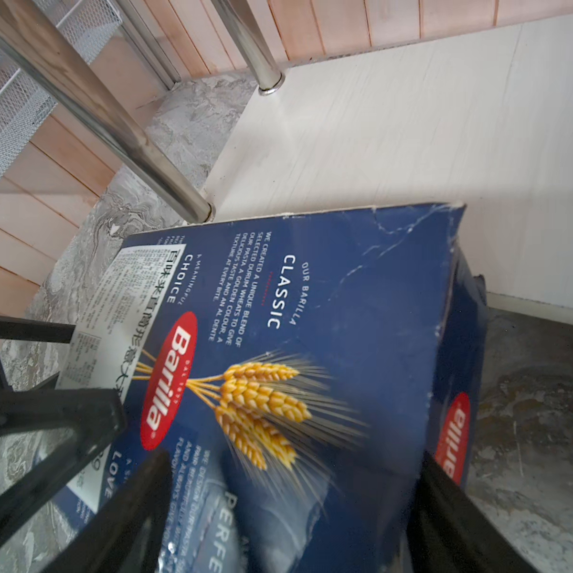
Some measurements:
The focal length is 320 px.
Query: Lining up with the narrower blue Barilla pack at (285, 341) — what's the left/right and up/down move for the gripper in cm? Number only. Count right and up as positive.
Result: [+0.1, +2.2]
Query: How far forward is the narrower blue Barilla pack at (285, 341), measured from the fingertips along where the gripper points in cm? Number only.
Result: 2.7
